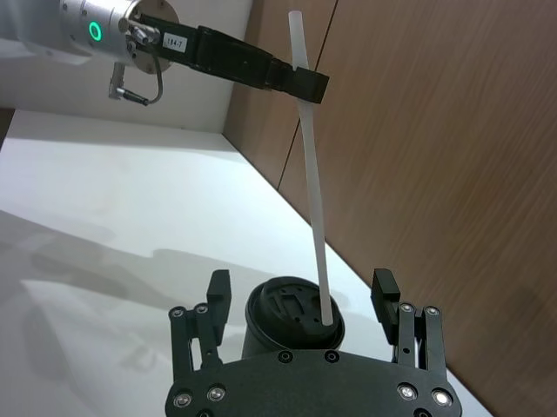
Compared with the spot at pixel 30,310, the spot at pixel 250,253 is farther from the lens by 18.6 cm.
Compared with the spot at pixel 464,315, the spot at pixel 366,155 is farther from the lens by 13.5 cm.
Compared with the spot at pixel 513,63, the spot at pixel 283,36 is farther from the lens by 38.3 cm.
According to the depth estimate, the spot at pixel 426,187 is 45.8 cm from the camera.
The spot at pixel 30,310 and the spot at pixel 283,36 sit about 68.2 cm from each other.
